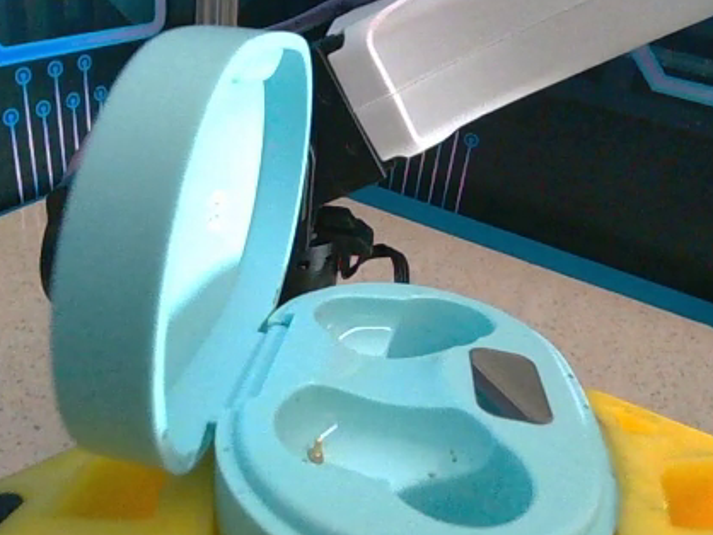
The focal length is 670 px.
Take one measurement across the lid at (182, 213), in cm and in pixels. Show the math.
True size ≈ 4.0 cm
Edge pixels: (121, 458), (229, 28)
Size in the image = √((229 - 121)² + (458 - 28)²) = 443 px
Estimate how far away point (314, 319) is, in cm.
8.6
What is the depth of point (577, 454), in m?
0.064
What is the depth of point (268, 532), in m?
0.055
